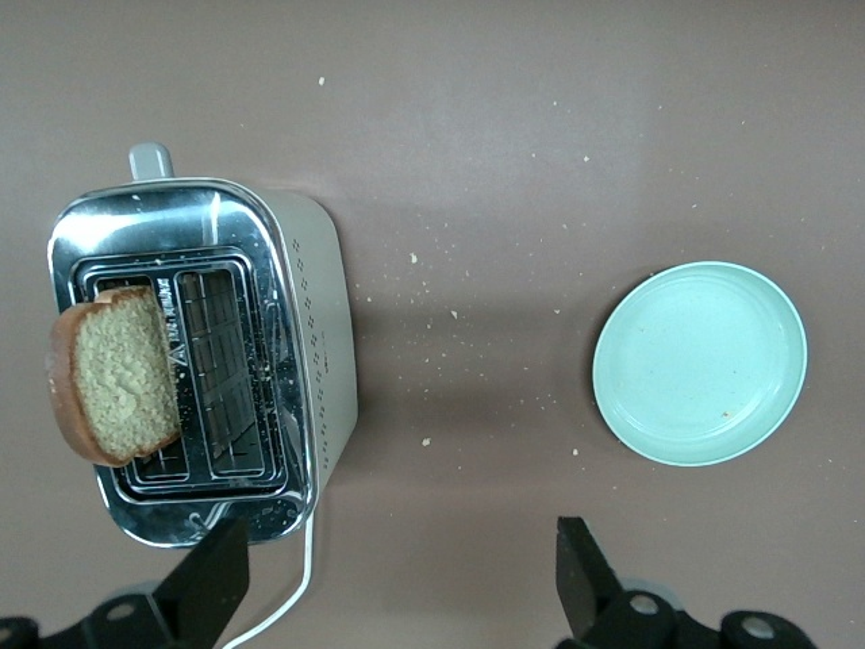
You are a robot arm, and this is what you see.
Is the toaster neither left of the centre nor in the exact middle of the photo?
No.
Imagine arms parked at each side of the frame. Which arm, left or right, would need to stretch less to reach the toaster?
Left.
